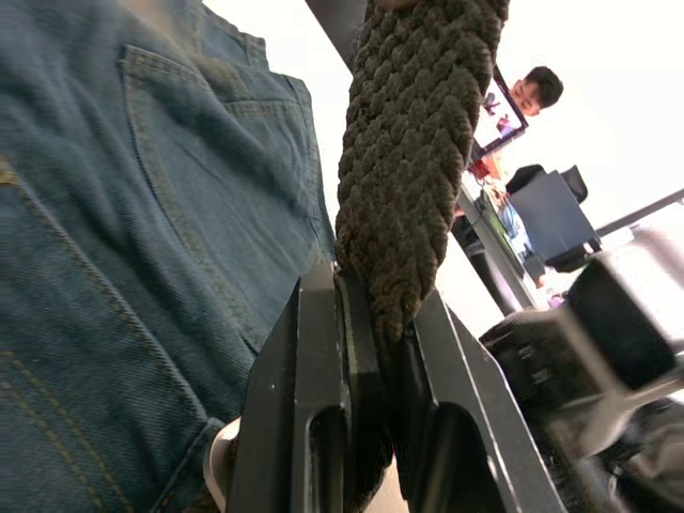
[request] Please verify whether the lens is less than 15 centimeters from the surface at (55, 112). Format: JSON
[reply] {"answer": false}
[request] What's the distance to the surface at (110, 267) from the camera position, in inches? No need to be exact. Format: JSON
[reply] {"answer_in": 7}
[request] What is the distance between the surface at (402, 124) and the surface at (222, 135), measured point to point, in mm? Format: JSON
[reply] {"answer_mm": 232}
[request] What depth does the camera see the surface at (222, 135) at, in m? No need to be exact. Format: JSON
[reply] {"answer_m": 0.28}
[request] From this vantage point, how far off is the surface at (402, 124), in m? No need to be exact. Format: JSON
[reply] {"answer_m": 0.07}
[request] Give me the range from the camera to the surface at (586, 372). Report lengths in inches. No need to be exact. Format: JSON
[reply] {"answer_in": 6}
